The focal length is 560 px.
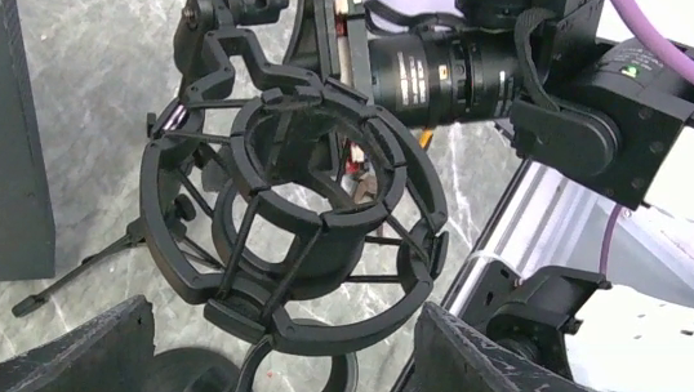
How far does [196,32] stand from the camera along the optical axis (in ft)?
0.666

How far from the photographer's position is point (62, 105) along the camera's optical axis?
1.523 ft

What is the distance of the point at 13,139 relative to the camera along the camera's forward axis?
0.277 metres

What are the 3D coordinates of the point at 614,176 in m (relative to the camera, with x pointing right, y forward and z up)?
(0.138, 0.300, 0.010)

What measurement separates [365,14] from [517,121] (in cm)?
10.1

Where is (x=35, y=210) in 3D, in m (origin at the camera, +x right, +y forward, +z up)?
(-0.190, 0.326, -0.009)

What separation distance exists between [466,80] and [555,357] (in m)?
0.206

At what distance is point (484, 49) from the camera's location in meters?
0.323

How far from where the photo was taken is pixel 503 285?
56.2cm

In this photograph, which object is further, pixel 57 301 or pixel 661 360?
pixel 57 301

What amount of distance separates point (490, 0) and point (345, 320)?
0.954 feet

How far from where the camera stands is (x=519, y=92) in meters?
0.325

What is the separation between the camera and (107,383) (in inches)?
4.13

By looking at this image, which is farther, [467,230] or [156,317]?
[467,230]

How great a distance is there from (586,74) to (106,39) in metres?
0.404

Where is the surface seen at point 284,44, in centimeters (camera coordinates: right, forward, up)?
(-6.5, 57.9, 15.3)

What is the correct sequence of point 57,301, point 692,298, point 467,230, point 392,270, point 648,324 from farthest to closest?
point 692,298 → point 467,230 → point 392,270 → point 57,301 → point 648,324

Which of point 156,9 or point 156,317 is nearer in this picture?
point 156,317

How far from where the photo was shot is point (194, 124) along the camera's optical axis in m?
0.170

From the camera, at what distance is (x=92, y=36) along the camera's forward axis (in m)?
0.499

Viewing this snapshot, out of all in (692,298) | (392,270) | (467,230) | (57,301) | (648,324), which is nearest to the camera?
(648,324)

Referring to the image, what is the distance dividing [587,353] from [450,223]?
0.222 metres

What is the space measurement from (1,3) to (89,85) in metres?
0.273
